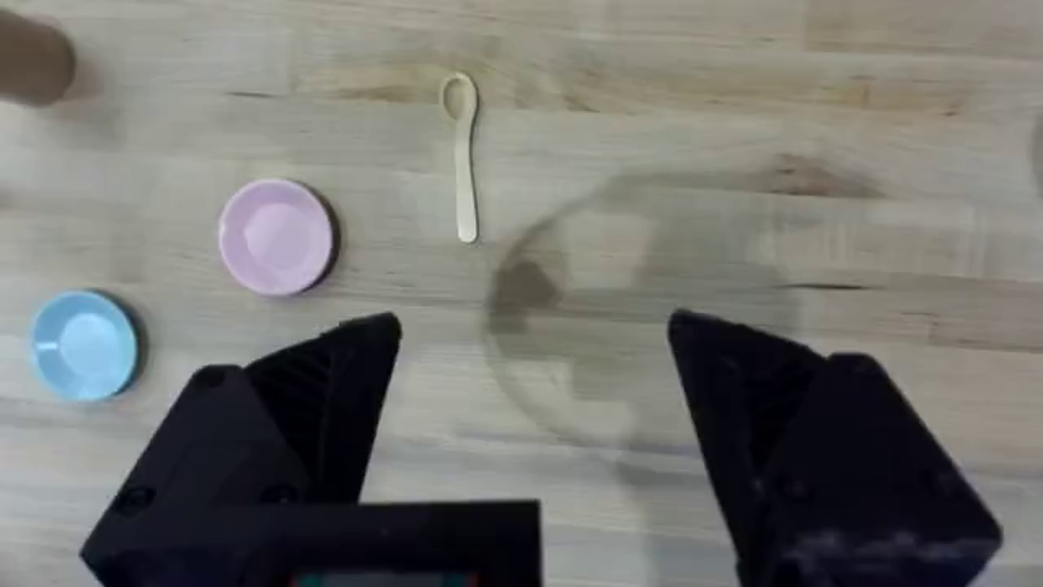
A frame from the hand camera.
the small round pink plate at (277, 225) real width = 80 millimeters
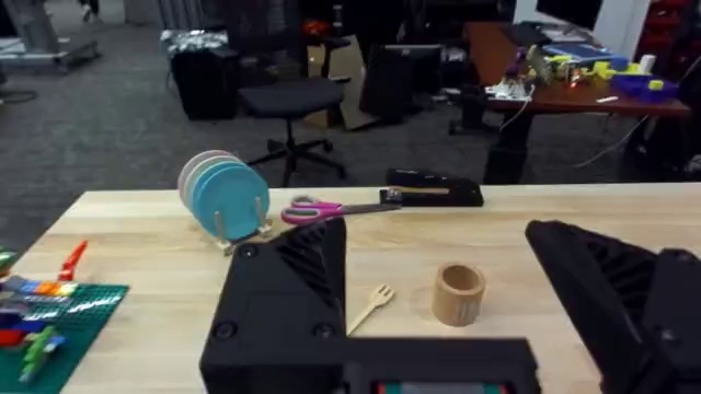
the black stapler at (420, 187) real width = 60 millimeters
